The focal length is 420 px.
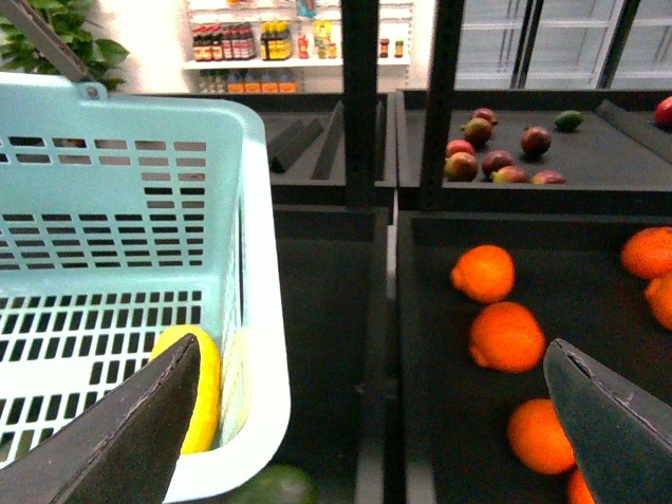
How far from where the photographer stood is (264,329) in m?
0.205

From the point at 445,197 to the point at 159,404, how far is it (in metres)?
0.760

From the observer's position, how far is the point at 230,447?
161mm

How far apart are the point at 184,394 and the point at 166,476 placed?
0.016 meters

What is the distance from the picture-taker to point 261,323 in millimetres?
206

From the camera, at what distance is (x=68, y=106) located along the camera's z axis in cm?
30.5

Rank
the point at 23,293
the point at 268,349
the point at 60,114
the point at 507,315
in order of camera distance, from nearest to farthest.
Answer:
the point at 268,349
the point at 60,114
the point at 23,293
the point at 507,315

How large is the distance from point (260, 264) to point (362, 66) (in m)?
0.395

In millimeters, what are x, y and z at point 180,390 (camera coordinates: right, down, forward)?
(-33, 29, 88)

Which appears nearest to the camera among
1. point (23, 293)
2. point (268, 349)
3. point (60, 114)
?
point (268, 349)

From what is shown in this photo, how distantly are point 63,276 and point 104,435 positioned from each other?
0.415m

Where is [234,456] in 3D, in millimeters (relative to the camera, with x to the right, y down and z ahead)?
(-39, 79, 159)

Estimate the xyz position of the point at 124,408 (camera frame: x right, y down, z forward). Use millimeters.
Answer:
(-37, 27, 72)

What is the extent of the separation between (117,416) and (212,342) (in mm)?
288

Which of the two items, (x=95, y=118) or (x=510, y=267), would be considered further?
(x=510, y=267)

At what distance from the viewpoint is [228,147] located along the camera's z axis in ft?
1.120

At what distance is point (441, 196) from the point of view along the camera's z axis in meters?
0.778

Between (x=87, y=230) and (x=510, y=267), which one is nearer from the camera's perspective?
(x=87, y=230)

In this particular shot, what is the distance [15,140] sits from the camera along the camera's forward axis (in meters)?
0.318

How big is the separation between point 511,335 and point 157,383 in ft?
1.700

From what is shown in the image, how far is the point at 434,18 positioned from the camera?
1.900ft

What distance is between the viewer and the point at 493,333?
533mm

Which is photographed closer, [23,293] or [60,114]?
[60,114]
